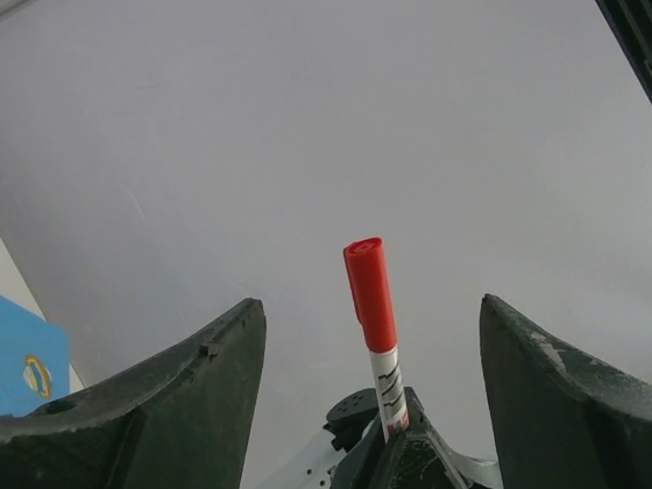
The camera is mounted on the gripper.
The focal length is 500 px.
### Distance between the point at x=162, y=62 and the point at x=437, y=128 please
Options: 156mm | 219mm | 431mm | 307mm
431mm

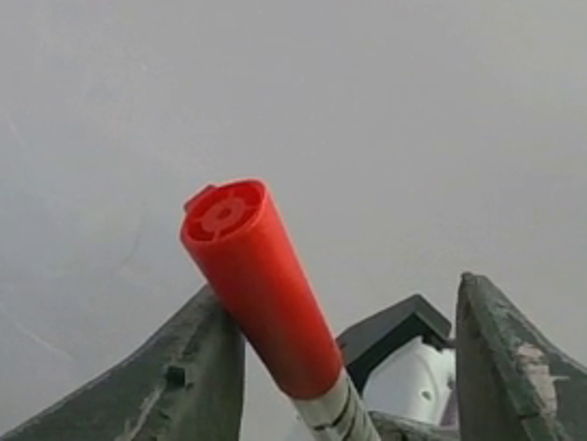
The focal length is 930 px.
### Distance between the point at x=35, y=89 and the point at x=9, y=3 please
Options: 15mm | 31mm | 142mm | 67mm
67mm

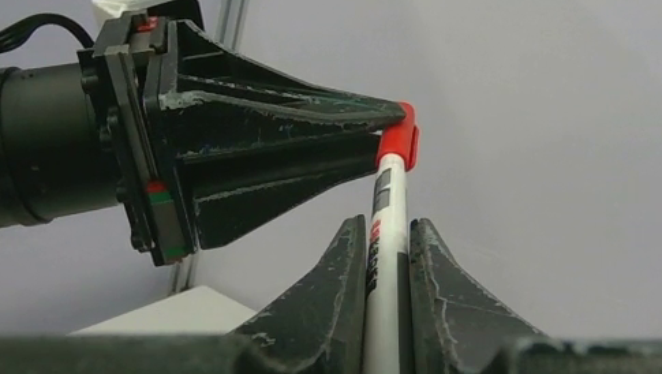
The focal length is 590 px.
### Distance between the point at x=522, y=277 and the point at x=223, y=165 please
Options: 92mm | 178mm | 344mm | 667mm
667mm

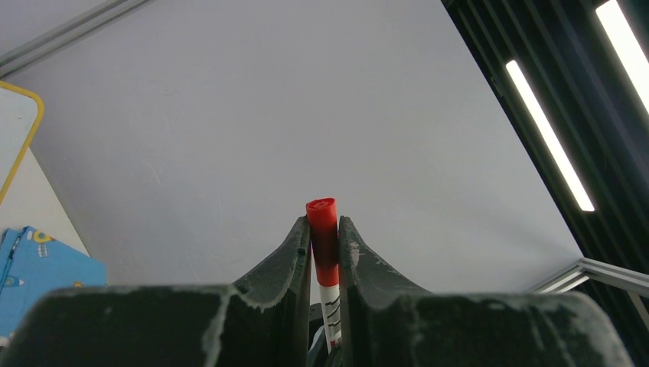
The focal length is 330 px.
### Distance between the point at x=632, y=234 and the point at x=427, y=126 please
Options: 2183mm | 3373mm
2183mm

